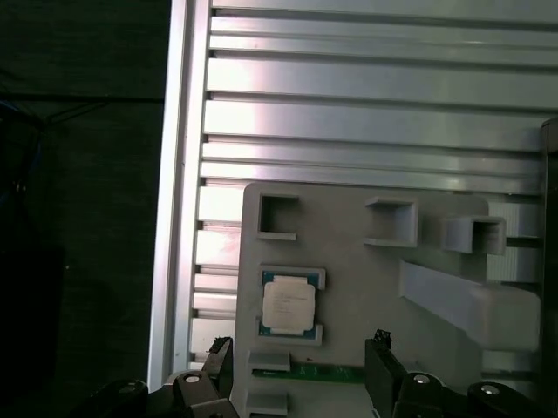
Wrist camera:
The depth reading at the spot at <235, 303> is 31 cm.
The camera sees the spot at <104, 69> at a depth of 119 cm.
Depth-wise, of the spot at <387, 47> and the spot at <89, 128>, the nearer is the spot at <387, 47>.
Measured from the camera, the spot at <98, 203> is 117 cm away.
